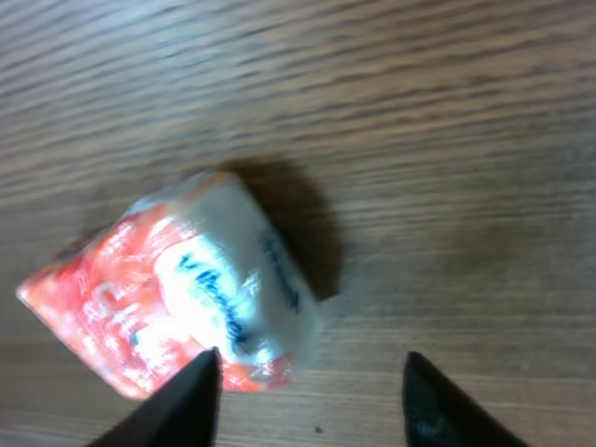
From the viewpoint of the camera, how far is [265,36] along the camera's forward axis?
8.6 cm

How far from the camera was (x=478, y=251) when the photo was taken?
99mm

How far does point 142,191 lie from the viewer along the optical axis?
11.8 centimetres

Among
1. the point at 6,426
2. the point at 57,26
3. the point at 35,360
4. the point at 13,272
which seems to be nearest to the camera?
the point at 57,26

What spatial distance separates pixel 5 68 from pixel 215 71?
2.40 inches

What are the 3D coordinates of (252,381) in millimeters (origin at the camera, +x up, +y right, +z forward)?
(-40, -11, 103)

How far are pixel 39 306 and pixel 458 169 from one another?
0.383 feet

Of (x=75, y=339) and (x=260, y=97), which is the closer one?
(x=260, y=97)

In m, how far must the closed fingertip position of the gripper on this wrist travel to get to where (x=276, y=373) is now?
0.011

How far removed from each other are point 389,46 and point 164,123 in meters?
0.059

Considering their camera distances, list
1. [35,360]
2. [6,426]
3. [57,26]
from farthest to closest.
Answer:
[6,426] > [35,360] > [57,26]

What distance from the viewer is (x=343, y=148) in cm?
9.4

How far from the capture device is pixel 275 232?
103mm

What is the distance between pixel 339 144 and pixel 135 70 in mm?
52

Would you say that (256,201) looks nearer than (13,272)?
Yes

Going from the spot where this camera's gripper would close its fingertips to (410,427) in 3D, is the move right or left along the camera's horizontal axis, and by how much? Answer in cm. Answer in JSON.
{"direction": "right", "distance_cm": 2.1}

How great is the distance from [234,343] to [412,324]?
5.3 centimetres

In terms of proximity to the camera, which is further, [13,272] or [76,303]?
[13,272]

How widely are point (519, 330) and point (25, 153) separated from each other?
0.501 feet

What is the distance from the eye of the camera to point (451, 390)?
0.233 ft

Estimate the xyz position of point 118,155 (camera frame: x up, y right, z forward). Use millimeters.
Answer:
(19, -50, 114)

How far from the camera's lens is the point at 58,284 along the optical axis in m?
0.108

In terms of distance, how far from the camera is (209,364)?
0.280 feet

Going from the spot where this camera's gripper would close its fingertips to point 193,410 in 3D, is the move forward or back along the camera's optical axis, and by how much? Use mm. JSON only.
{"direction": "back", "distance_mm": 20}

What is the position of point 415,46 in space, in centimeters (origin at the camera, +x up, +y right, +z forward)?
(3.5, 2.3, 7.9)

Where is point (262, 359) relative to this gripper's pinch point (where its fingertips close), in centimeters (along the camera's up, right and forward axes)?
(0.1, -1.2, 0.4)

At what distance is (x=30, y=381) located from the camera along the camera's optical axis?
8.26 inches
